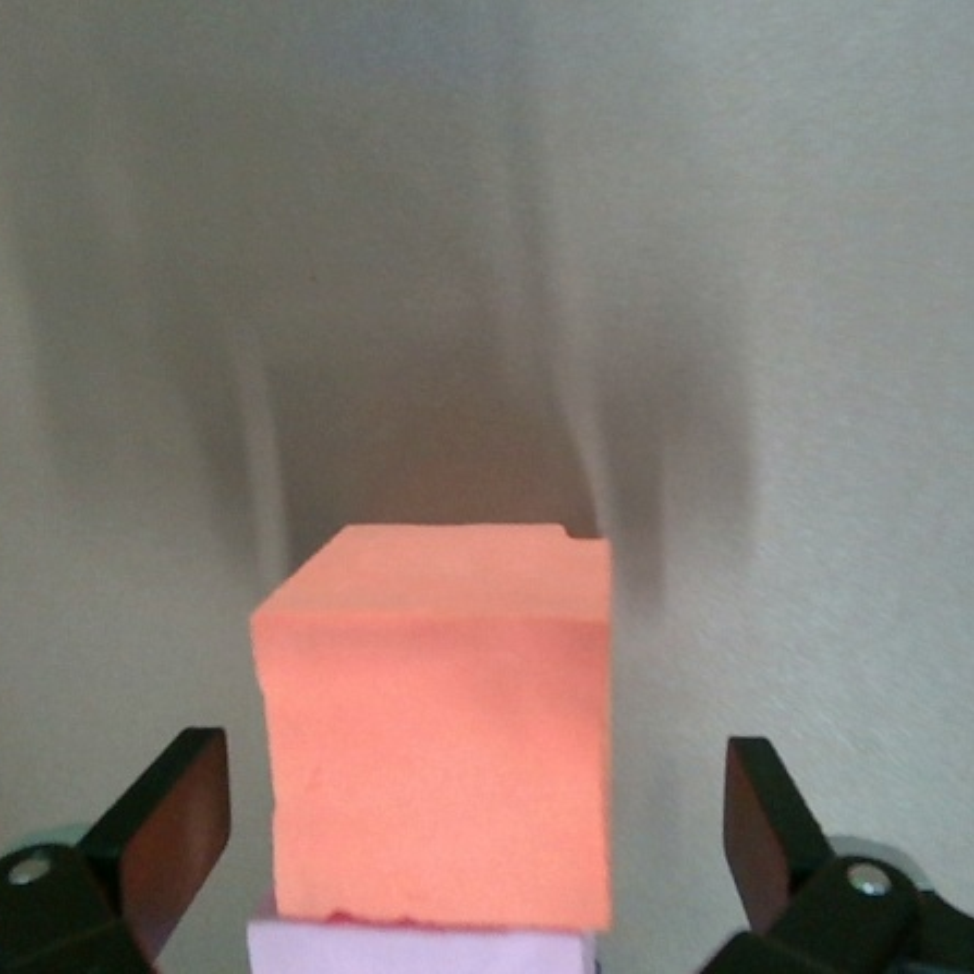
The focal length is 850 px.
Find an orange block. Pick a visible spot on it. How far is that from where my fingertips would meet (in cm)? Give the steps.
Where the fingertips would meet: pixel (479, 779), depth ≈ 16.4 cm
Orange block: pixel (430, 659), depth ≈ 13.8 cm
Ahead = object depth - fingertip depth = 13.8 - 16.4 = -2.6 cm
Right of the fingertips ≈ -0.6 cm
Down from the fingertips ≈ -3.0 cm
Straight-line distance = √(ahead² + right² + down²) = √((-2.6)² + (-0.6)² + (-3.0)²) = 4.0 cm
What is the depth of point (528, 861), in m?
0.145
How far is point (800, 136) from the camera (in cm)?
17.3
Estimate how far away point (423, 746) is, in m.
0.142
